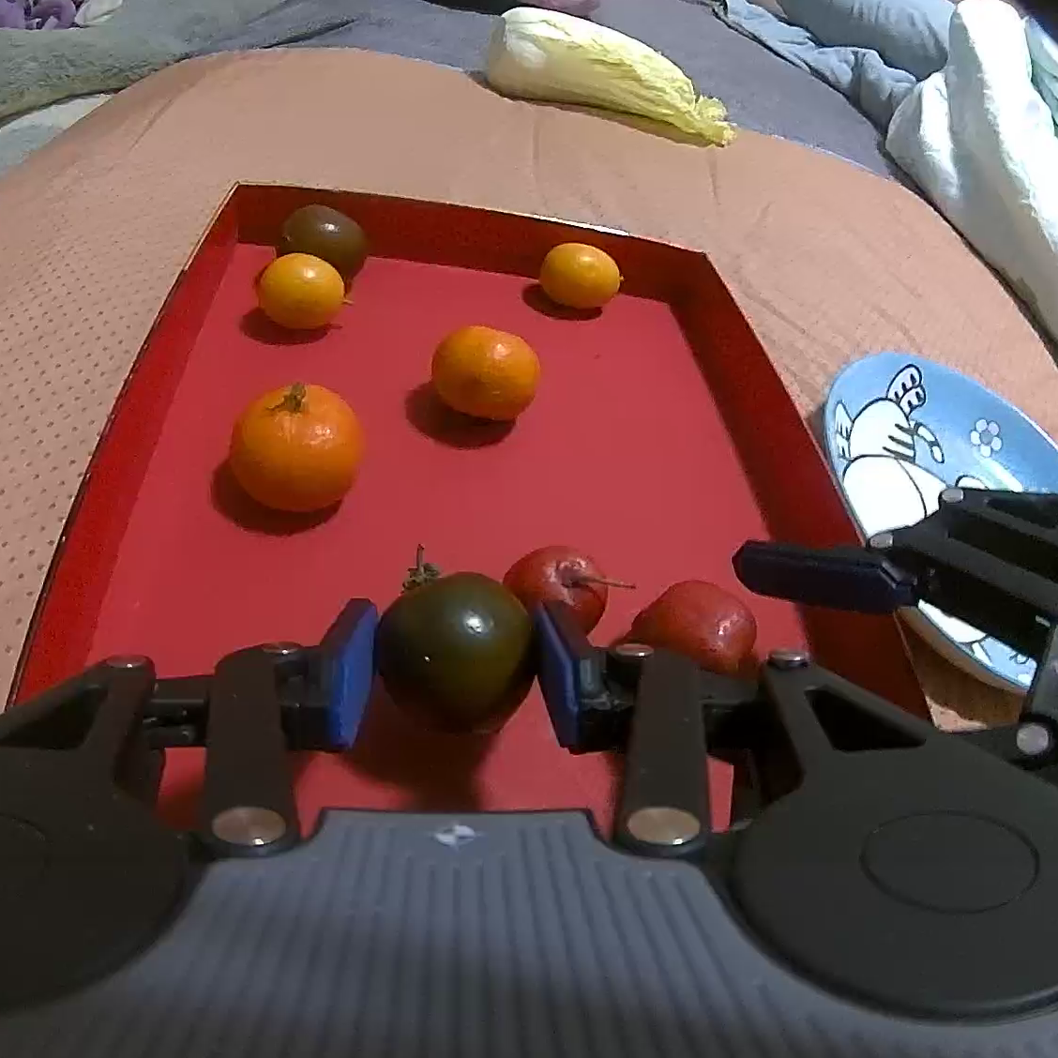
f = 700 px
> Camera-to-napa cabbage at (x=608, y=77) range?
511 millimeters
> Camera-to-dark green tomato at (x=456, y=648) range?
140 millimeters
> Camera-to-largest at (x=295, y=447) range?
199 millimeters
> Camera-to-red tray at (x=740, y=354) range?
296 millimeters
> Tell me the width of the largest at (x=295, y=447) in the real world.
40 millimeters
